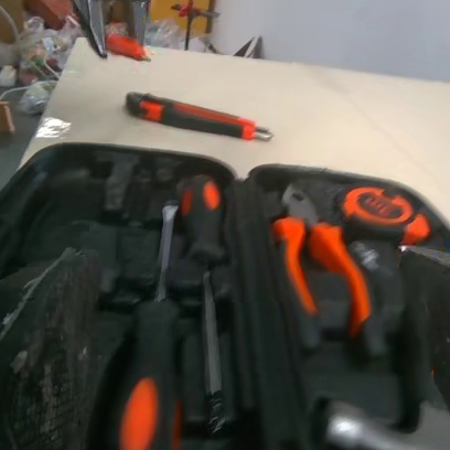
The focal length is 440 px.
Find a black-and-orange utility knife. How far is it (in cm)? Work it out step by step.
Pixel: (194, 115)
Edge pixels: (126, 102), (271, 136)
Apparent span = √((271 − 126)² + (136 − 102)²) = 149 px
True span ≈ 15.5 cm
Depth = focal length × true span / apparent span = 440 × 15.5 / 149 = 45.8 cm
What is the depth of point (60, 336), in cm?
7.4
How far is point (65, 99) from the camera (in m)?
0.459
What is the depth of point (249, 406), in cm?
17.9
